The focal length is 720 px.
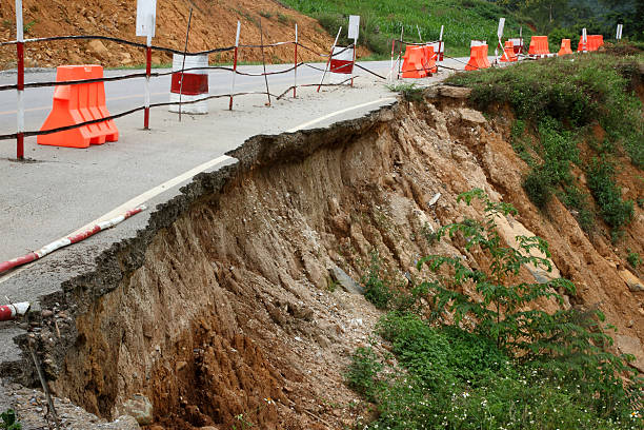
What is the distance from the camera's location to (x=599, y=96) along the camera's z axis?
757 inches

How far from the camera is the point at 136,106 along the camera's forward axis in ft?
42.4

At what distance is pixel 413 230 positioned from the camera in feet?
39.3

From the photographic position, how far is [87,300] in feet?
14.6

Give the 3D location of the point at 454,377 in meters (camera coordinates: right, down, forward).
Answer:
(1.38, 1.70, 7.51)

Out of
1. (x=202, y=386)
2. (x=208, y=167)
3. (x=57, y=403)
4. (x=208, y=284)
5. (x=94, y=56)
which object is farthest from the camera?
(x=94, y=56)

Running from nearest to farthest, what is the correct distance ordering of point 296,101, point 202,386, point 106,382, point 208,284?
1. point 106,382
2. point 202,386
3. point 208,284
4. point 296,101

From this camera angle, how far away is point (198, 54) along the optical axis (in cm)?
1194

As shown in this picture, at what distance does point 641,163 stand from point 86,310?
1800 cm

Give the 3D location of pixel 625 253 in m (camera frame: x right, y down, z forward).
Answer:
(7.22, 0.91, 17.11)

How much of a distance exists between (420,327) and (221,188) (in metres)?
2.92

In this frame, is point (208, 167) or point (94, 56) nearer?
point (208, 167)

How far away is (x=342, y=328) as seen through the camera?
7.83m

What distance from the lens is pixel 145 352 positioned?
16.1ft

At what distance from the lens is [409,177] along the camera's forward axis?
13320 mm

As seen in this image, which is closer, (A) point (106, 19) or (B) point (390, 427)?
(B) point (390, 427)

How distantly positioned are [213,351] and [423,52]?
53.1 ft

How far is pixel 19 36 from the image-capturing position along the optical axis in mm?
7375

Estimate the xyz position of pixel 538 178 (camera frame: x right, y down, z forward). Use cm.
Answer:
(487, -82, 1620)

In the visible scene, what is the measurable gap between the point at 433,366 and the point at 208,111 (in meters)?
6.79

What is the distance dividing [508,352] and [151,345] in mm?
5215

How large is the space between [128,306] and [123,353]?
39 cm
